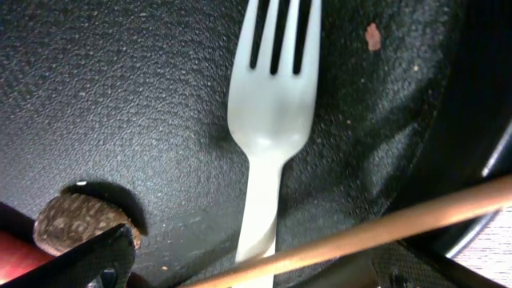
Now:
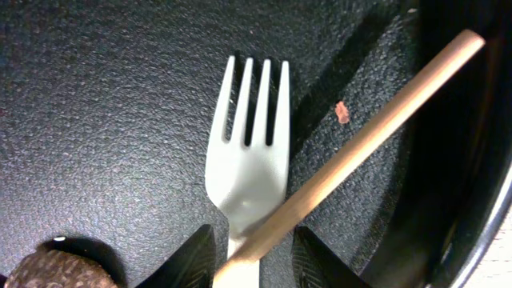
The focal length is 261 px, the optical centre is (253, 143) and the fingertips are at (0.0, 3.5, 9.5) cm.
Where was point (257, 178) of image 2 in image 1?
[282, 109]
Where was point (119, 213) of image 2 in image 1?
[137, 156]
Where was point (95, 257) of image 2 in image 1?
[116, 201]
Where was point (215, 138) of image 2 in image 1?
[239, 68]
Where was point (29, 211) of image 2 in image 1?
[51, 155]
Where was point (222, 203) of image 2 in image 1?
[240, 139]
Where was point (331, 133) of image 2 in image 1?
[359, 62]
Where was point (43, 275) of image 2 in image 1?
[69, 215]
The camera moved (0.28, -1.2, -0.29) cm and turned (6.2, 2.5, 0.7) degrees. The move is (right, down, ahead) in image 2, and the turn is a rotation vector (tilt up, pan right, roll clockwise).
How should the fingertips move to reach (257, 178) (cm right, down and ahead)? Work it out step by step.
Same point in image 1: (282, 109)
Lens distortion: small
Corrected for the turn = (282, 109) rotated by (-6.2, -2.5, -0.7) degrees = (270, 137)
Parallax in y = 137 - 178 = -41 px
Pixels from centre = 137 - 143 = -6 px
Depth = (focal length * move down - pixels from centre * move ahead) / parallax = (261 * (-1.2) - (-6) * (-0.29)) / (-41) = (-313.2 - 1.74) / (-41) = -314.94 / (-41) = 7.7 cm
Right of the camera = (x - centre x) * depth / focal length = (257 - 253) * 7.7 / 261 = 0.1 cm
Down from the camera = (y - centre y) * depth / focal length = (178 - 143) * 7.7 / 261 = 1.0 cm
Offset = (right, down, depth) - fingertips = (0.1, 1.0, 7.7) - (0.0, 3.5, 9.5) = (0.1, -2.5, -1.8) cm
Between the fingers? no
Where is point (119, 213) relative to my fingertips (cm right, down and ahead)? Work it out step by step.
Same point in image 1: (137, 156)
Lens distortion: small
Corrected for the turn = (137, 156) rotated by (-6.2, -2.5, -0.7) degrees = (122, 187)
Parallax in y = 187 - 213 = -26 px
Pixels from centre = 187 - 143 = 44 px
Depth = (focal length * move down - pixels from centre * move ahead) / parallax = (261 * (-1.2) - 44 * (-0.29)) / (-26) = (-313.2 - (-12.76)) / (-26) = -300.44 / (-26) = 11.6 cm
Right of the camera = (x - centre x) * depth / focal length = (119 - 253) * 11.6 / 261 = -6.0 cm
Down from the camera = (y - centre y) * depth / focal length = (213 - 143) * 11.6 / 261 = 3.1 cm
Offset = (right, down, depth) - fingertips = (-6.0, 3.1, 11.6) - (0.0, 3.5, 9.5) = (-6.0, -0.4, 2.1) cm
Between the fingers? no
